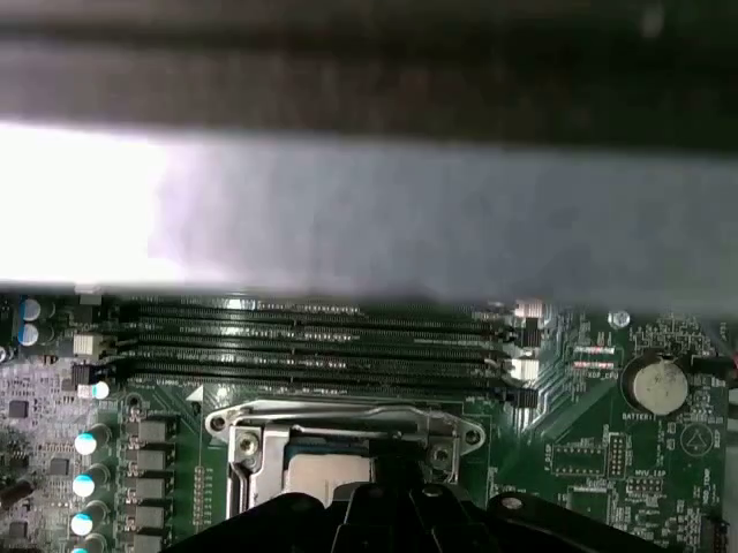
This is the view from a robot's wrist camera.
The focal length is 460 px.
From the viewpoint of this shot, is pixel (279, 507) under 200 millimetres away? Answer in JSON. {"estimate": true}
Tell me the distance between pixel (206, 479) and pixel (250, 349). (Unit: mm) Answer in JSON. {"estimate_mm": 52}
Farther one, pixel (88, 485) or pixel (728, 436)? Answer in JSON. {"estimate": "pixel (728, 436)"}
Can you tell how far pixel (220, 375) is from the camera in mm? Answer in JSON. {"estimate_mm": 168}
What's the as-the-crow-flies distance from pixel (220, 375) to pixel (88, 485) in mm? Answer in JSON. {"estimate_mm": 59}
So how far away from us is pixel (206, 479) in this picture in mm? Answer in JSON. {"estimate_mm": 168}
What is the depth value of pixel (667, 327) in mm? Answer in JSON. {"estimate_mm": 169}
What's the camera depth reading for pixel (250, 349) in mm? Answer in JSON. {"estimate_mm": 167}
